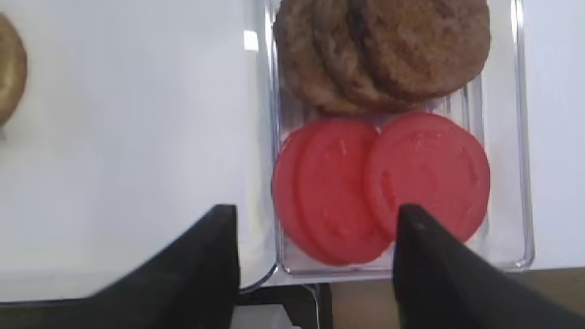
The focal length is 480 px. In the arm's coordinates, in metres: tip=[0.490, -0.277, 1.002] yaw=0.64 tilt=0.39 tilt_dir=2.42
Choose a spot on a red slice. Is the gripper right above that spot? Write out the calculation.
Red slice: at (425, 161)
Where the gripper would land: (337, 190)
Gap right in the image ≈ 0.049 m
Gap up in the image ≈ 0.014 m
Image right, in the arm's axes = (cos(yaw), sin(yaw)) = (cos(0.64), sin(0.64)) = (0.802, 0.597)
Image up, in the arm's axes = (-sin(yaw), cos(yaw)) = (-0.597, 0.802)
Move = gap right × image right + gap up × image up = 0.049 × (0.802, 0.597) + 0.014 × (-0.597, 0.802) = (0.031, 0.040) m
New position = tip + move = (0.490, -0.277) + (0.031, 0.040) = (0.521, -0.237) m
Length of the move = √(0.031² + 0.040²) = 0.051 m
Lined up (within 0.02 m)? 0.051 ≥ 0.02, so no
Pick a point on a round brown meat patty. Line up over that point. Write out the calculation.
Round brown meat patty: at (420, 12)
Where the gripper would land: (337, 190)
Gap right in the image ≈ 0.043 m
Gap up in the image ≈ 0.094 m
Image right, in the arm's axes = (cos(yaw), sin(yaw)) = (cos(0.64), sin(0.64)) = (0.802, 0.597)
Image up, in the arm's axes = (-sin(yaw), cos(yaw)) = (-0.597, 0.802)
Move = gap right × image right + gap up × image up = 0.043 × (0.802, 0.597) + 0.094 × (-0.597, 0.802) = (-0.022, 0.101) m
New position = tip + move = (0.490, -0.277) + (-0.022, 0.101) = (0.468, -0.176) m
Length of the move = √((-0.022)² + 0.101²) = 0.103 m
Lined up before moving (within 0.02 m)? 0.103 ≥ 0.02, so no
